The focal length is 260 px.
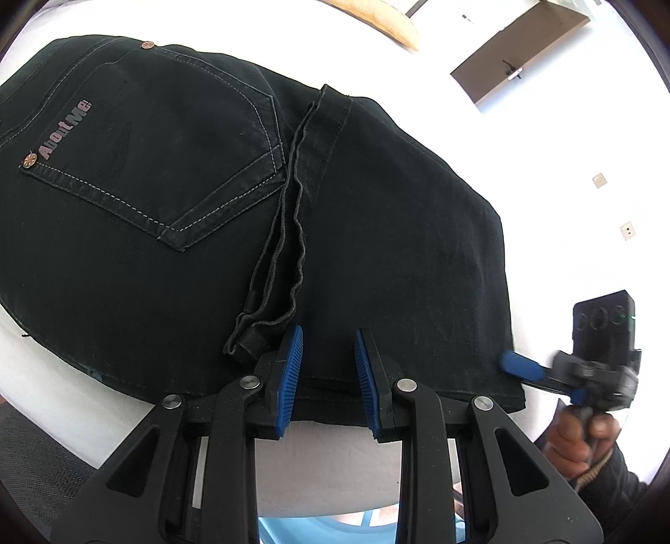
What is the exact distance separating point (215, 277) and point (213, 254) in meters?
0.013

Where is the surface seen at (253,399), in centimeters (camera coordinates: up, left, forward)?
(-4.3, 2.6, 7.8)

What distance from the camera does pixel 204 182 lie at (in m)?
0.136

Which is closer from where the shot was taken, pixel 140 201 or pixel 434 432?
pixel 434 432

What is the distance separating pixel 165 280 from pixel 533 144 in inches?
84.43

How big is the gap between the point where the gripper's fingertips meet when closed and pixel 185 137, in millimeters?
158

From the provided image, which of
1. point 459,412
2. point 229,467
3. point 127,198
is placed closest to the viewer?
point 229,467

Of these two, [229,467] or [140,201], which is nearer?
[229,467]

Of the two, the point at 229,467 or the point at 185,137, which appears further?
the point at 185,137

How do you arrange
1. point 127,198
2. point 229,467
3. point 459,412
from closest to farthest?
point 229,467
point 459,412
point 127,198

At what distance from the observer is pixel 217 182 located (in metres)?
0.140

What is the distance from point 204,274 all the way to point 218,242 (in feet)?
0.066

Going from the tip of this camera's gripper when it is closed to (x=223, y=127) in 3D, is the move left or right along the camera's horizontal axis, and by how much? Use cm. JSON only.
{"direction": "left", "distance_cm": 7.5}

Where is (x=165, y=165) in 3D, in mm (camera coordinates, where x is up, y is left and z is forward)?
(66, 102, 125)

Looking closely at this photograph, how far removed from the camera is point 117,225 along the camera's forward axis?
4.17 inches

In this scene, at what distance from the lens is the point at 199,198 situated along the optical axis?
0.436ft

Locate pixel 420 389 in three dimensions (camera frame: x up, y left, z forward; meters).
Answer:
(-0.040, -0.031, 0.079)

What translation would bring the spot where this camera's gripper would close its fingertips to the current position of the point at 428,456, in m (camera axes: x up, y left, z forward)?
(-0.011, -0.024, -0.081)

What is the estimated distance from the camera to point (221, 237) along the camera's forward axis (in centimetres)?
13.6

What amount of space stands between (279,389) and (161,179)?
133mm

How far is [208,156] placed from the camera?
0.140 meters

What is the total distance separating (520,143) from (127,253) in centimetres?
220.9

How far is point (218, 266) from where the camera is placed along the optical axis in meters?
0.131

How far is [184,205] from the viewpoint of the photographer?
0.127 meters

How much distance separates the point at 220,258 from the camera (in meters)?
0.133

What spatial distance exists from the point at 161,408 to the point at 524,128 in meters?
2.317
